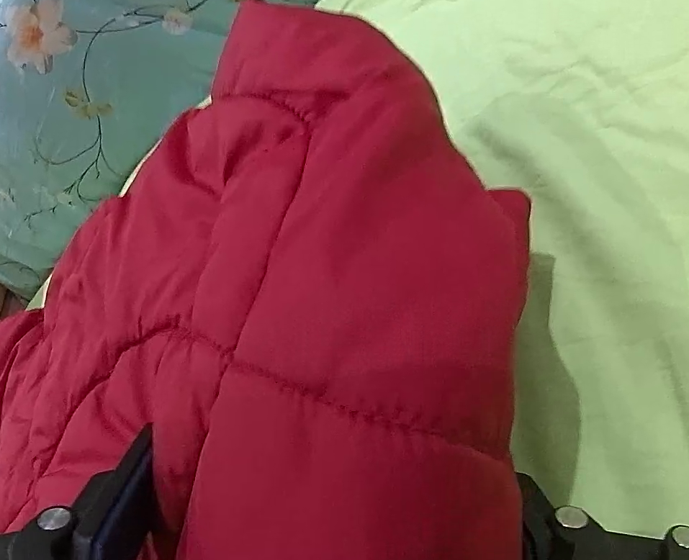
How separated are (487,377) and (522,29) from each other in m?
0.21

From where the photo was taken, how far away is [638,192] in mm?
124

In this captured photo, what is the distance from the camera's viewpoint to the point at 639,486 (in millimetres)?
87

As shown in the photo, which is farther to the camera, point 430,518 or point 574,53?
point 574,53

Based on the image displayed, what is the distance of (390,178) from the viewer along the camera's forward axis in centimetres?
9.4

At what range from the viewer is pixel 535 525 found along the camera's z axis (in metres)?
0.07

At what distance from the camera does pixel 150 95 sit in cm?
45.4

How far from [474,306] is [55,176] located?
645 millimetres

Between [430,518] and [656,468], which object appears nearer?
[430,518]

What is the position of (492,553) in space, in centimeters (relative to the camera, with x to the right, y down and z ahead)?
(2.7, 4.7, 6.3)

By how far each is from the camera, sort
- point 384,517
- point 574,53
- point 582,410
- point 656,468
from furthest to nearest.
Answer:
point 574,53
point 582,410
point 656,468
point 384,517

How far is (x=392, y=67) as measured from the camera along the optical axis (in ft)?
0.36

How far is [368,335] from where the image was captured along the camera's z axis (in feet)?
0.25

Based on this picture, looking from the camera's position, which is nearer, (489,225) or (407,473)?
(407,473)

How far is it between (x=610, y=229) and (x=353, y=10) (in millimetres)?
308

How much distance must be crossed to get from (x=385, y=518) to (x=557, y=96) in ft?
0.60

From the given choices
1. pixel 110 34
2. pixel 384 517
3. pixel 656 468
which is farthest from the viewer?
pixel 110 34

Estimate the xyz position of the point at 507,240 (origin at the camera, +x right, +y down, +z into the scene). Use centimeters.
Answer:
(3.5, -0.9, 9.2)

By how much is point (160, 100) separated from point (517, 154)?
0.44 metres

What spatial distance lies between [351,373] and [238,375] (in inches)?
0.96

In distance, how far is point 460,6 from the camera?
0.24 meters

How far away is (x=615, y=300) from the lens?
0.12 m

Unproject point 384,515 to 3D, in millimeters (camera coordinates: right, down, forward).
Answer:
(7, 37, 63)
